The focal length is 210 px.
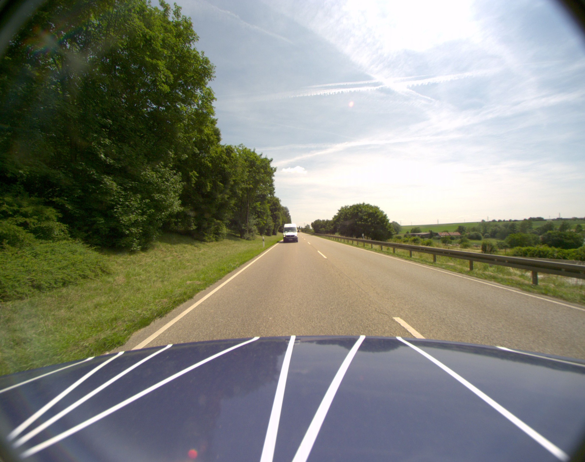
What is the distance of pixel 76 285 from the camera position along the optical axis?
648 cm

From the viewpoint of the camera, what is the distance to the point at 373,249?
62.1 ft

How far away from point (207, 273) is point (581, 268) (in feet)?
109

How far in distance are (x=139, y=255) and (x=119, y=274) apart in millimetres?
3712

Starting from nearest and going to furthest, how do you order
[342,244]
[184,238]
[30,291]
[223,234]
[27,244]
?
[30,291]
[27,244]
[184,238]
[342,244]
[223,234]

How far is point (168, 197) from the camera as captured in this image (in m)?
12.7

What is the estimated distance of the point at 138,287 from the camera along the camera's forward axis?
7200mm

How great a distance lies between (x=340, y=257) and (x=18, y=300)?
39.5ft

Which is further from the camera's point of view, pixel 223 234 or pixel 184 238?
pixel 223 234

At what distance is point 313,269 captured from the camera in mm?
8714

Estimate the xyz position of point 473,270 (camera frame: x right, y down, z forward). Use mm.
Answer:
(8283, 1720, 9474)

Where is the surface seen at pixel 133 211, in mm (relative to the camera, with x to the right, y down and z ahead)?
(-8618, -1173, 11071)

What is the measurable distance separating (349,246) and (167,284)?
17254 mm

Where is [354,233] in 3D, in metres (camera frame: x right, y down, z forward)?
(16.47, 0.08, 55.27)

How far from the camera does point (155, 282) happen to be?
775cm

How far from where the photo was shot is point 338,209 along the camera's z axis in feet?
243

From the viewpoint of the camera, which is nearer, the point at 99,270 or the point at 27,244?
the point at 27,244

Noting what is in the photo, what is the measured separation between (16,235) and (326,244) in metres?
21.0

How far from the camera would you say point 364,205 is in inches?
2042

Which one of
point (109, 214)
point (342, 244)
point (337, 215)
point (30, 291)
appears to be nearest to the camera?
point (30, 291)

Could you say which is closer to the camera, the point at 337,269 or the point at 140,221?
the point at 337,269

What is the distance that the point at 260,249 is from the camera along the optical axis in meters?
18.3

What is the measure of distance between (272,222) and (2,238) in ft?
188
